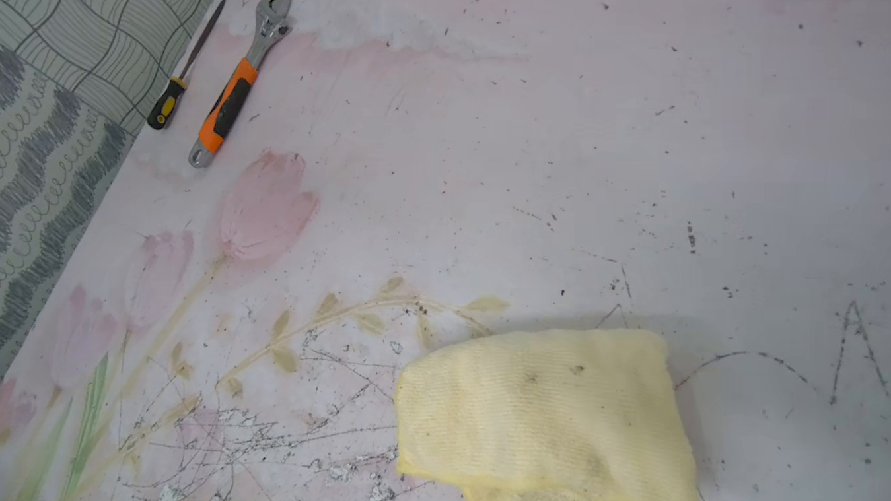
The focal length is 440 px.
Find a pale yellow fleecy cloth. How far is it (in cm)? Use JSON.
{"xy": [538, 420], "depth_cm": 22.0}
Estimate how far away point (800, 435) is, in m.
0.215
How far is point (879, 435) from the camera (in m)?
0.204
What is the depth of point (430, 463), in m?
0.250
